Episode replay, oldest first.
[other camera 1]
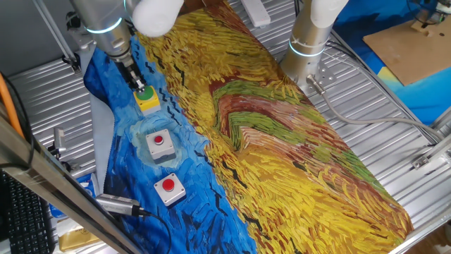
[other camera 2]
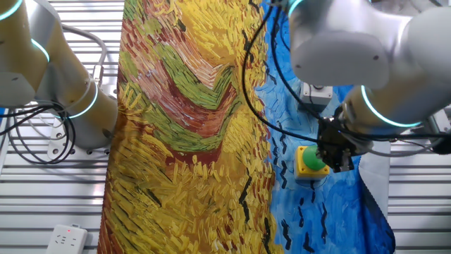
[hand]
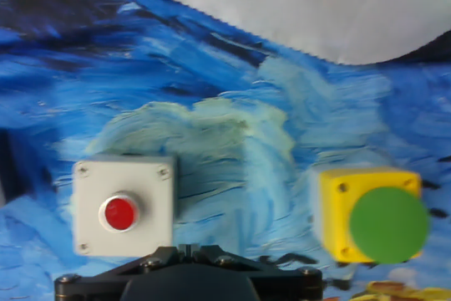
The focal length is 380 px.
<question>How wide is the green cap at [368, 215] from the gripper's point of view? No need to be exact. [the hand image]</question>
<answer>2 inches</answer>
